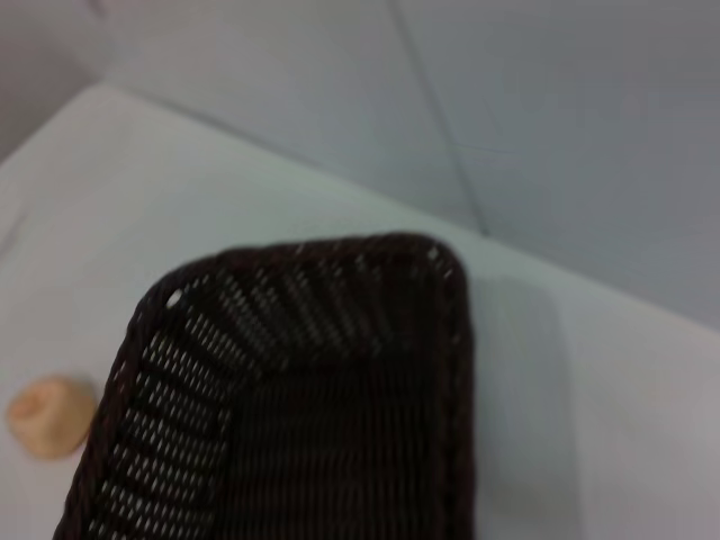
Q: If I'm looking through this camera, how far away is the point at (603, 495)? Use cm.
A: 34.7 cm
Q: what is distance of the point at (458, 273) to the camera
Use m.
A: 0.353 m
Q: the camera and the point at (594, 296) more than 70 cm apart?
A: no
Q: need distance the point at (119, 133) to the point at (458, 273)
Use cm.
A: 51.1 cm
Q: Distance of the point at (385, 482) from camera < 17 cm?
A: no
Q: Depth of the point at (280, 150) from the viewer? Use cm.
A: 60.5 cm
